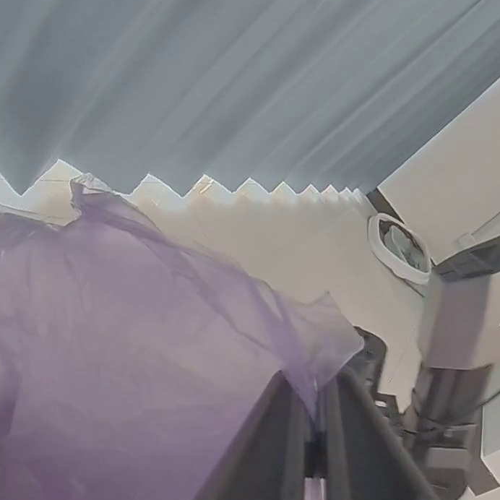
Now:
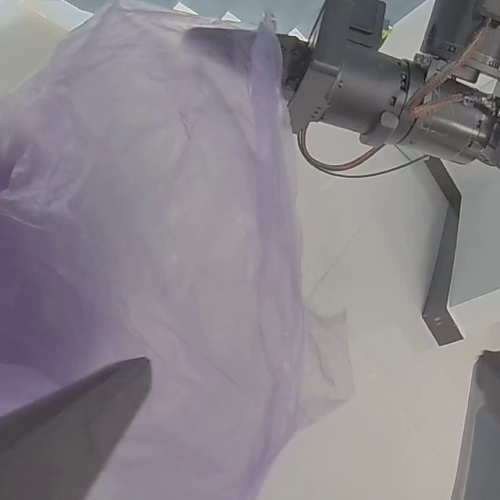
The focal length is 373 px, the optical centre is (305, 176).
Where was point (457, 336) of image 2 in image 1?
[493, 484]
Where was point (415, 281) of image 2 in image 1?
hidden
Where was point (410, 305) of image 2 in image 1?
hidden
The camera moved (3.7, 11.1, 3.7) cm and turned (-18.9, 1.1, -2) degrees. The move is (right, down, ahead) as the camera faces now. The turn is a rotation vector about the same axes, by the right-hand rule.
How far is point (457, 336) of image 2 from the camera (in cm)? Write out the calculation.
In image 1: (493, 484)
Lens distortion: too large to triangulate
Depth ≈ 111.3 cm
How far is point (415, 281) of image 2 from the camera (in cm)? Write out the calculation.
In image 1: hidden, so can't triangulate
Depth ≈ 124.1 cm
